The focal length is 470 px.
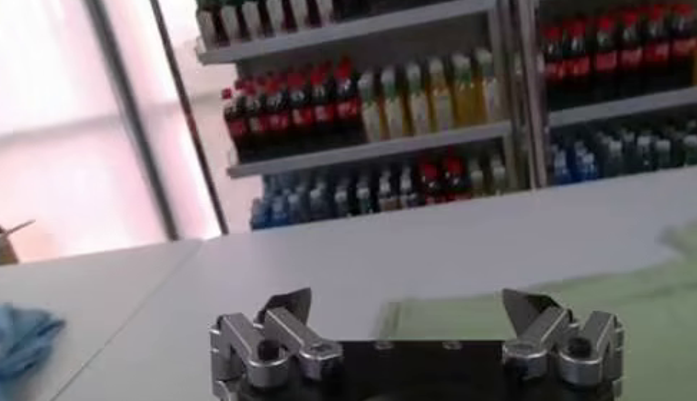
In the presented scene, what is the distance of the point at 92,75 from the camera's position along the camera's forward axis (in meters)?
2.10

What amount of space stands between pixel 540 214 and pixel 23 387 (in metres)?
0.64

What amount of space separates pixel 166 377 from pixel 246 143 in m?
1.07

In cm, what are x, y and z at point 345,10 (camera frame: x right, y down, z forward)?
(-0.7, -54.3, 133.6)

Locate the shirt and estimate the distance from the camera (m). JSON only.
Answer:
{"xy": [666, 301], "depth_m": 0.423}

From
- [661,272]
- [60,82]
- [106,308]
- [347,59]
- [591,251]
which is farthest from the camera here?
[60,82]

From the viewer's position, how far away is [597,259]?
507mm

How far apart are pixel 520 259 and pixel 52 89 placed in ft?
7.50

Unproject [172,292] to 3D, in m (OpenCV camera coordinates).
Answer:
(-0.236, 0.124, 0.656)

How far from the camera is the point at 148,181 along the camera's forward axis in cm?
220.4

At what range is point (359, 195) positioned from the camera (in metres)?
1.49

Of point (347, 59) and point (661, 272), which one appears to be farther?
point (347, 59)

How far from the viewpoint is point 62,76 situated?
2.13m

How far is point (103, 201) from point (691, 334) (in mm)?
2444

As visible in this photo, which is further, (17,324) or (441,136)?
(441,136)

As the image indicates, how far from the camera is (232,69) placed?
1.92m

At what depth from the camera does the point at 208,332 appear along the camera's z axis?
0.55m

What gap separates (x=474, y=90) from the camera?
1.35 meters
